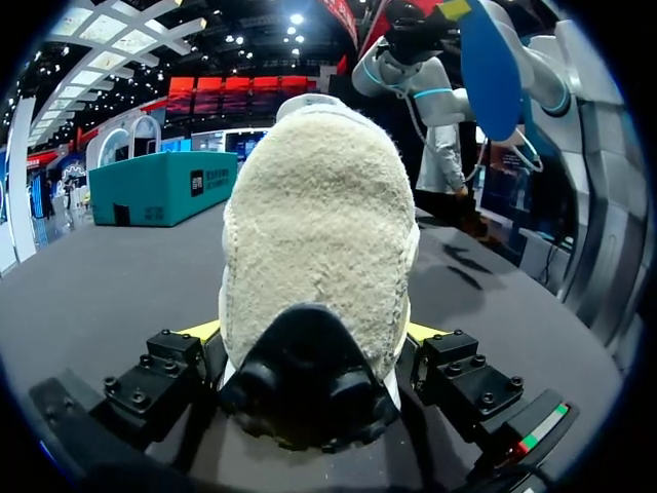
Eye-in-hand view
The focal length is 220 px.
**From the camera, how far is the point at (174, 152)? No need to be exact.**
roughly 0.3 m

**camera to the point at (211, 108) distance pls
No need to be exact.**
roughly 4.9 m

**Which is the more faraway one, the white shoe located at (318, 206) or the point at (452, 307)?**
the point at (452, 307)

